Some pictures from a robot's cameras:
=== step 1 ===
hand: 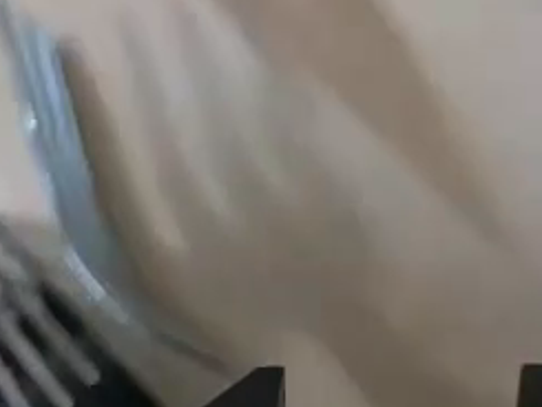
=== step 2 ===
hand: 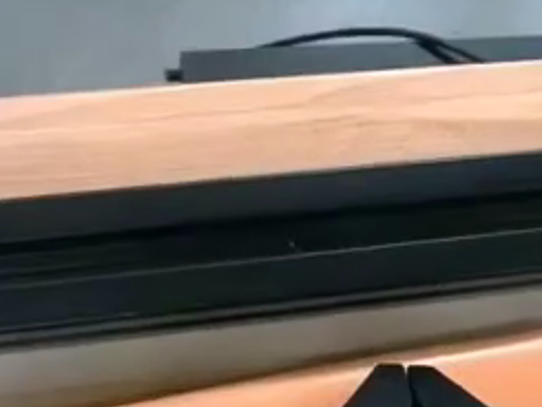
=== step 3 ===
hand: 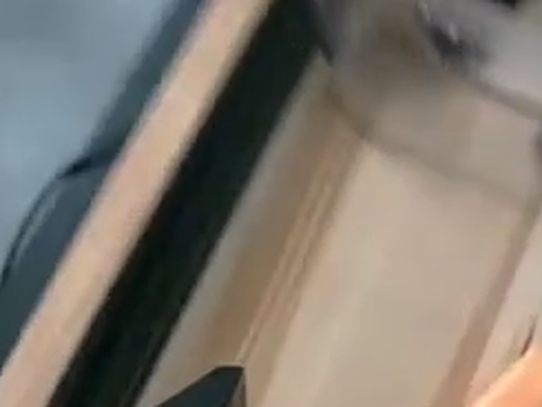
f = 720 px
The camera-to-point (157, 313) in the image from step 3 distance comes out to 23.5 cm.
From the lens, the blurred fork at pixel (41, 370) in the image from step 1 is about 13.2 cm away.
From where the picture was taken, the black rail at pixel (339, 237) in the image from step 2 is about 11.4 cm away.
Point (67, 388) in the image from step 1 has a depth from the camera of 13.0 cm.
